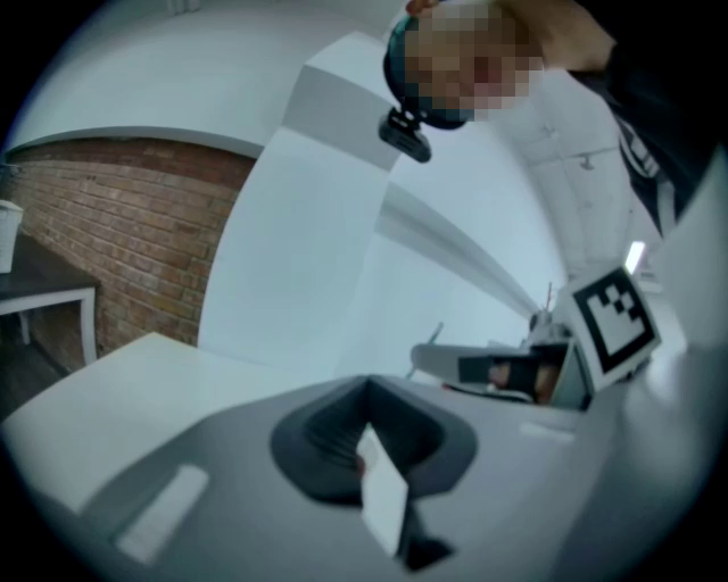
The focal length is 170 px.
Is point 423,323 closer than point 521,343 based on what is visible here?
Yes

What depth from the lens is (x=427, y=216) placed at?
708mm

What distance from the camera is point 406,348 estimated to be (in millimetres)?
820

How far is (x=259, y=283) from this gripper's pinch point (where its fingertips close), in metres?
0.415

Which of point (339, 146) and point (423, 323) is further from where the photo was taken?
point (423, 323)

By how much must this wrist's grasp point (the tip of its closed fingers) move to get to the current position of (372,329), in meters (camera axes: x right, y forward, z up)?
(0.022, 0.625, -0.118)

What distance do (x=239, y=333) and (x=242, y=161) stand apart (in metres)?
0.631

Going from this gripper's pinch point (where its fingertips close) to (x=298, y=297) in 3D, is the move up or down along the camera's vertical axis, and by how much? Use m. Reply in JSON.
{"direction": "up", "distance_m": 0.033}

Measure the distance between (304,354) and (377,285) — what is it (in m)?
0.404

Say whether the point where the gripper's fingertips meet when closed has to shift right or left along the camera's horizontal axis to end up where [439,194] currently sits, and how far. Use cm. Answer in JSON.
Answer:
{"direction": "right", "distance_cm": 31.1}

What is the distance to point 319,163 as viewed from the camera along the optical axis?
433mm

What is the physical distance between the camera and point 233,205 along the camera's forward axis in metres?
0.495

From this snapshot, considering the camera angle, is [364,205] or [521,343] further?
[521,343]

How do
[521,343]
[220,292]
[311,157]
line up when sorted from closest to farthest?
[220,292] → [311,157] → [521,343]

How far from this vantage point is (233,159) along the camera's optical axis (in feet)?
1.530

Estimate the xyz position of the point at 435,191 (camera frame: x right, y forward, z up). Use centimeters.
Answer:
(29.4, 63.9, 41.8)

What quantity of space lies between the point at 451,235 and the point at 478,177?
0.434 metres

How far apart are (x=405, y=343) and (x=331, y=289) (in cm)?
52.1

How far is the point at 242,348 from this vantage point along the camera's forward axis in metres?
0.393

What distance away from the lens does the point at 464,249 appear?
891 millimetres

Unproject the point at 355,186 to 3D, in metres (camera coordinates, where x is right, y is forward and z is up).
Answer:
(-0.031, 0.482, 0.318)

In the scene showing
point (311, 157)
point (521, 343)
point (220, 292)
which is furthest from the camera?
point (521, 343)

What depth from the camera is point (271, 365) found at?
42.4 centimetres

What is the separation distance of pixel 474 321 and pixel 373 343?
0.776 metres

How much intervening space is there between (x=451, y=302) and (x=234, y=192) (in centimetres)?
115.2

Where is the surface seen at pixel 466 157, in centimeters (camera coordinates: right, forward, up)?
(57.4, 74.3, 75.3)

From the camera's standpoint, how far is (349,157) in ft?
1.527
